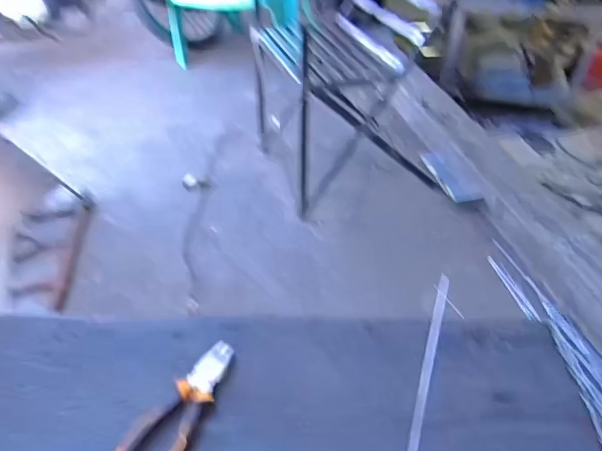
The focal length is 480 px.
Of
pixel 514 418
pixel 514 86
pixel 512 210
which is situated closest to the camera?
pixel 514 418

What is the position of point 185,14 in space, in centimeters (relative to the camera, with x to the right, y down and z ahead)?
(-52.6, -97.0, 221.3)

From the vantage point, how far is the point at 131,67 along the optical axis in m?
2.27

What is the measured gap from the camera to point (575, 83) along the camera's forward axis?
2.22 meters

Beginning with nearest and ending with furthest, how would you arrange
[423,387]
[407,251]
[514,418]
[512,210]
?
[423,387] < [514,418] < [512,210] < [407,251]

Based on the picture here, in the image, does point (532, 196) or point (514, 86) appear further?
point (514, 86)

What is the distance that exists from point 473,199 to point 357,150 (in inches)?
14.97

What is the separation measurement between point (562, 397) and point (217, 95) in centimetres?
185.4

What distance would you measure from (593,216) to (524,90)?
2.393ft

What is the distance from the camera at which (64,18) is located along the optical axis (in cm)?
230.8

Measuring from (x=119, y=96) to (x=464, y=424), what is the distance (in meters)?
2.04

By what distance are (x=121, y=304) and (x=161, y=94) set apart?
121.8 centimetres

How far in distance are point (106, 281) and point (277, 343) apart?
800mm

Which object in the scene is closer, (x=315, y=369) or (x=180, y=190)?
(x=315, y=369)

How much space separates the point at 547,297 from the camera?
3.857 ft

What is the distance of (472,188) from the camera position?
1.46 metres

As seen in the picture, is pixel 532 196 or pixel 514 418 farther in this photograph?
pixel 532 196

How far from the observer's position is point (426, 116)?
5.587 ft

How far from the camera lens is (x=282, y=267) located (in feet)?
4.34

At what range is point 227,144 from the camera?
5.826 ft

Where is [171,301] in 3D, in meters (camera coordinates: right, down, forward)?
(-0.331, 0.195, 1.246)

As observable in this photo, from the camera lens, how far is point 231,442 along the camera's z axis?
1.860ft

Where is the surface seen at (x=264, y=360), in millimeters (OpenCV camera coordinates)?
(-47, 177, 637)
